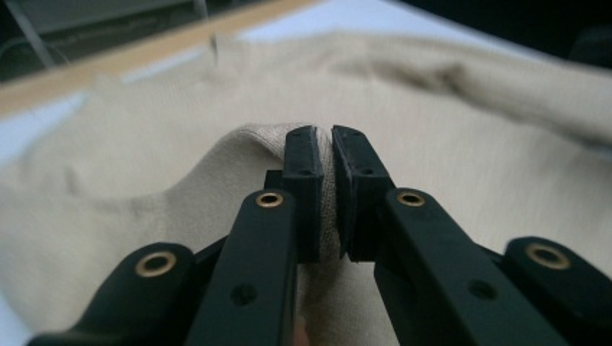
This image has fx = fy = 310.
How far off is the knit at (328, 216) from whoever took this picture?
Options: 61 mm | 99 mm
99 mm
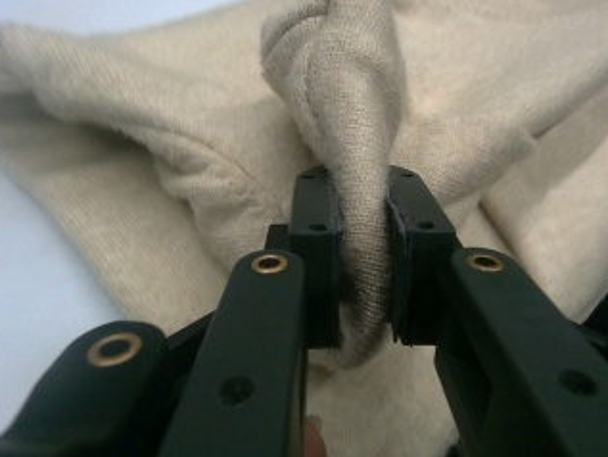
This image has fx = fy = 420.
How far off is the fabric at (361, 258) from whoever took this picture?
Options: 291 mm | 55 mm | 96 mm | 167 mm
96 mm
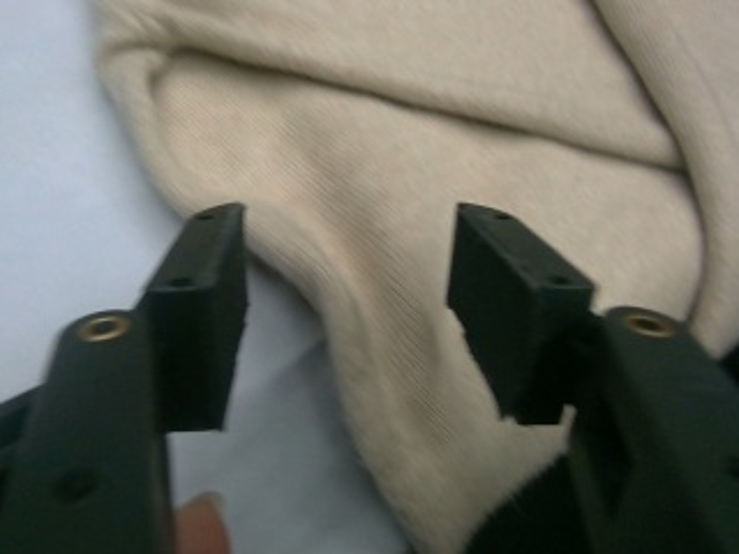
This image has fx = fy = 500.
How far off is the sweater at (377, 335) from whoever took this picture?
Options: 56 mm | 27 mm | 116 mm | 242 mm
116 mm
